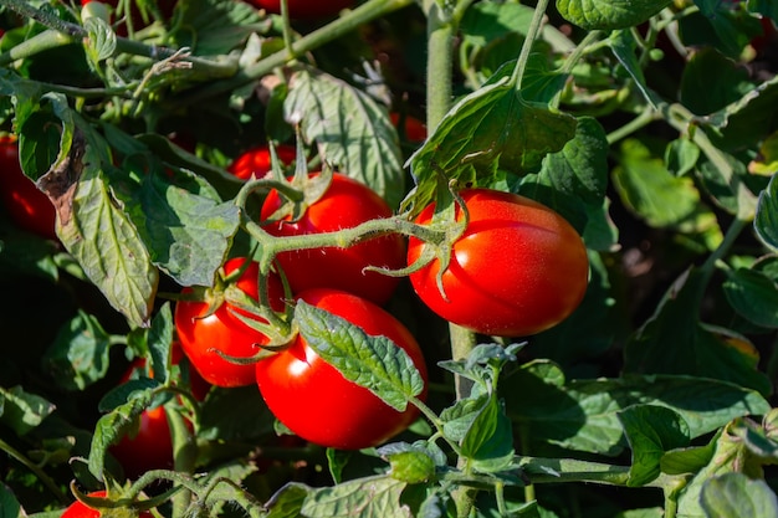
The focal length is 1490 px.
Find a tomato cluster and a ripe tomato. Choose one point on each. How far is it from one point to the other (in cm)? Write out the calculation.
Tomato cluster: pixel (323, 290), depth ~ 57.5 cm
Ripe tomato: pixel (506, 267), depth ~ 54.1 cm
Difference across the image ~ 6.8 cm
Depth difference = 57.5 - 54.1 = 3.4 cm
Distance = sqrt(difference across the image**2 + depth difference**2) = sqrt(6.8**2 + 3.4**2) = 7.6 cm
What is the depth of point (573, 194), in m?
0.607
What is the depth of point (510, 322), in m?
0.552
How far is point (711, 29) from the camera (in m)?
0.667
